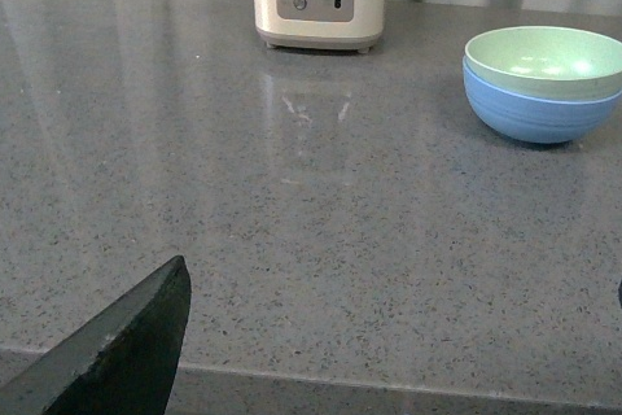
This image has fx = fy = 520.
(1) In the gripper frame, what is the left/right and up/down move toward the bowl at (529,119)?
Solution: Move the gripper 130 mm to the right and 101 mm down.
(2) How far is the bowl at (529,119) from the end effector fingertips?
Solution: Close to 335 mm.
